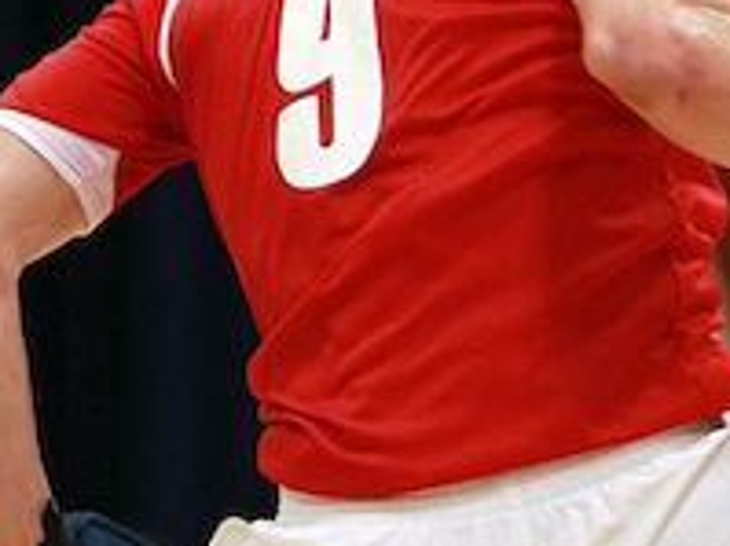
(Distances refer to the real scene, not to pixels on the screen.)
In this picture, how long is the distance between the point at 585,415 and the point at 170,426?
50.8 feet

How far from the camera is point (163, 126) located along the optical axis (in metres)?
8.95

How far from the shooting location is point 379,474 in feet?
26.9

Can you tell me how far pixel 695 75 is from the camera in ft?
25.6

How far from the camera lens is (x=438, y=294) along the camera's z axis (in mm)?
8196

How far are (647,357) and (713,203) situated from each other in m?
0.26

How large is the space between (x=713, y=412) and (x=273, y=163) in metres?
0.49

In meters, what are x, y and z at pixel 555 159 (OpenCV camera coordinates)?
(0.18, -0.11, 8.20)

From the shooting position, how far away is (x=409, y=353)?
8.22 metres

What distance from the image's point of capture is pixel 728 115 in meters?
7.85

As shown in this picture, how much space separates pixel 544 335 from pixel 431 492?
18 centimetres

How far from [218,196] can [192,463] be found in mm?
15020

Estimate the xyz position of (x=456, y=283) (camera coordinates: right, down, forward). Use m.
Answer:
(0.09, 0.01, 8.19)

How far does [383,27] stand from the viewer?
8287mm

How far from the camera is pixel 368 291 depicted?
825cm

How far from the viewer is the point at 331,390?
8323 millimetres

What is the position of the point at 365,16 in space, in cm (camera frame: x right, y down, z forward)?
(0, -25, 831)

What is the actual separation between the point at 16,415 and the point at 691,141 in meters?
1.17
